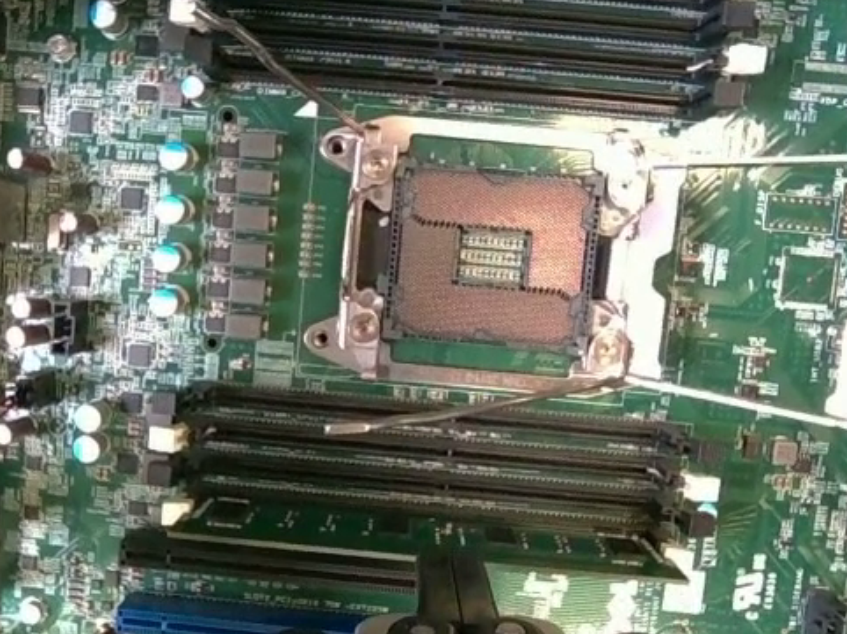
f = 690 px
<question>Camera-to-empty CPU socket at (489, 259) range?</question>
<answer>~20.1 cm</answer>
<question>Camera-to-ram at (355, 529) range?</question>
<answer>~19.0 cm</answer>
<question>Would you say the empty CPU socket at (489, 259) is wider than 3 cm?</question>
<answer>Yes</answer>
